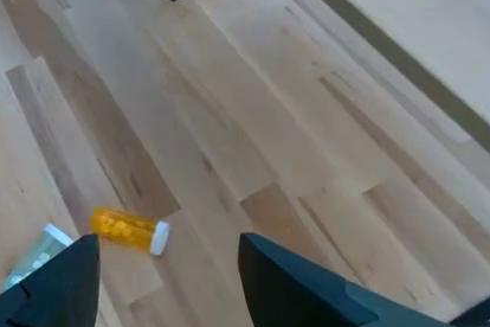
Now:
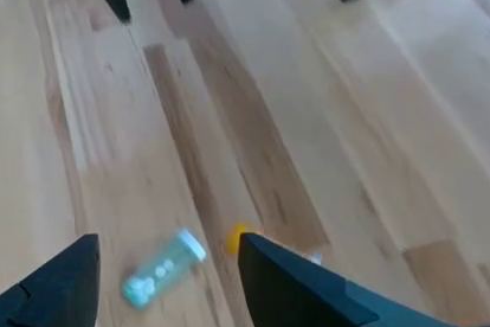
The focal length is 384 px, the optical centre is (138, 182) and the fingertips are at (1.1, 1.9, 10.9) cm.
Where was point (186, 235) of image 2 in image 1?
[51, 228]
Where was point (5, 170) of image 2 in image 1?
out of view
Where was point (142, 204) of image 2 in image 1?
[18, 211]
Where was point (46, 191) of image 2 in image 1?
out of view
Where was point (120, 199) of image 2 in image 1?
out of view
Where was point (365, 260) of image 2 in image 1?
[210, 215]
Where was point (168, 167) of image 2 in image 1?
[38, 174]
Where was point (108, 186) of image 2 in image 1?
out of view
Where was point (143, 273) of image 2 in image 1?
[21, 269]
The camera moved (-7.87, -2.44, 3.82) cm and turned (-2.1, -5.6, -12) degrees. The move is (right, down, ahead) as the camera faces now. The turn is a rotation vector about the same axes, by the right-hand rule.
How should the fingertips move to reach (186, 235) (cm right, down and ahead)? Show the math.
Match in image 1: (51, 228)
Lens distortion: small
Corrected for the turn = (51, 228) rotated by (2.1, 5.6, 12) degrees = (84, 198)
Parallax in x = 84 - 186 = -102 px
Pixels from centre = 84 - 138 = -54 px
Depth = (focal length · move right - pixels from centre · move ahead) / parallax = (384 · (-7.87) - (-54) · 3.82) / (-102) = (-3022.08 - (-206.28)) / (-102) = -2815.8 / (-102) = 27.6 cm
Right of the camera = (x - centre x) · depth / focal length = (186 - 138) · 27.6 / 384 = 3.5 cm
Down from the camera = (y - centre y) · depth / focal length = (235 - 182) · 27.6 / 384 = 3.8 cm
From the fingertips = (right, down, depth) - fingertips = (3.5, 3.8, 27.6) - (1.1, 1.9, 10.9) = (2.4, 1.9, 16.7) cm
Between the fingers? no
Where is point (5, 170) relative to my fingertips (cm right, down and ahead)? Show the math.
Match in image 1: out of view, so can't triangulate
Depth by eye ≈ 34.0 cm
Right of the camera = (x - centre x) · depth / focal length = (5 - 138) · 34.0 / 384 = -11.8 cm
Down from the camera = (y - centre y) · depth / focal length = (170 - 182) · 34.0 / 384 = -1.1 cm
From the fingertips = (right, down, depth) - fingertips = (-11.8, -1.1, 34.0) - (1.1, 1.9, 10.9) = (-12.9, -3.0, 23.1) cm
Between the fingers? no
